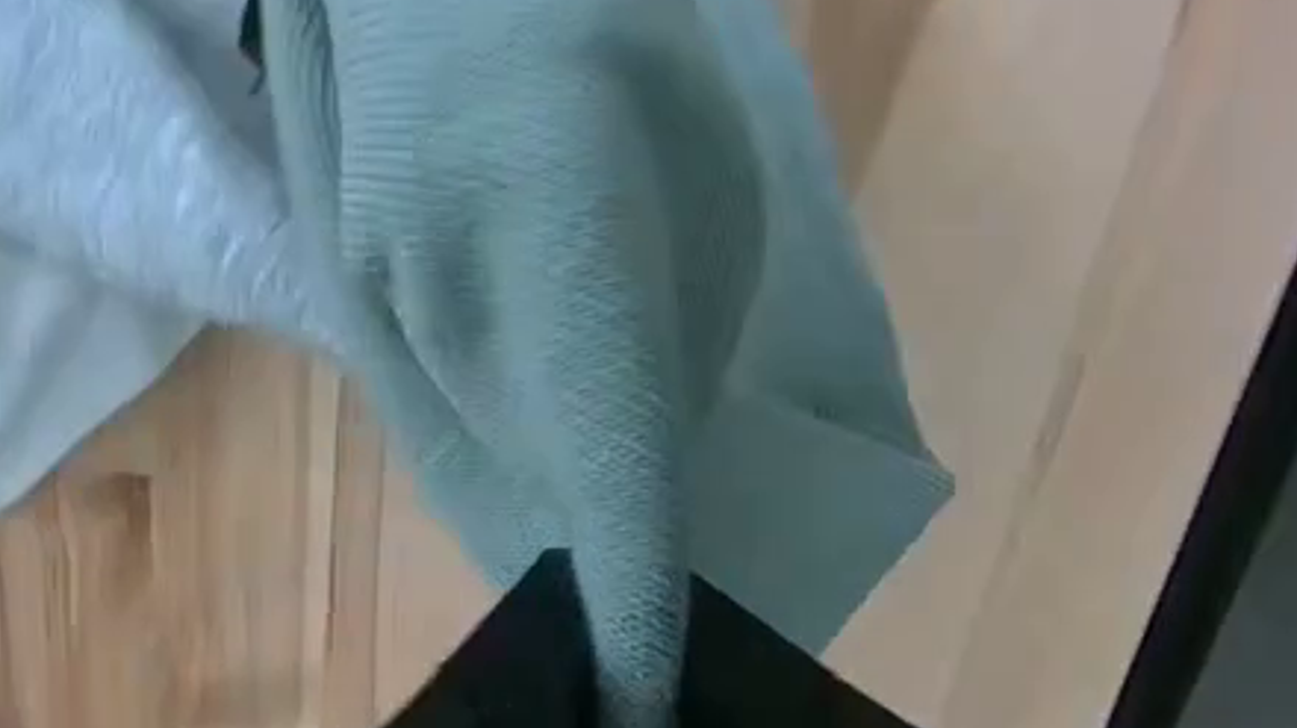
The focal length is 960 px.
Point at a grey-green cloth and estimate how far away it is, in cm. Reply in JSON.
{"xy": [602, 293], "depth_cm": 9.5}
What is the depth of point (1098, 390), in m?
0.24
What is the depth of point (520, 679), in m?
0.07
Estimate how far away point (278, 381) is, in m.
0.23
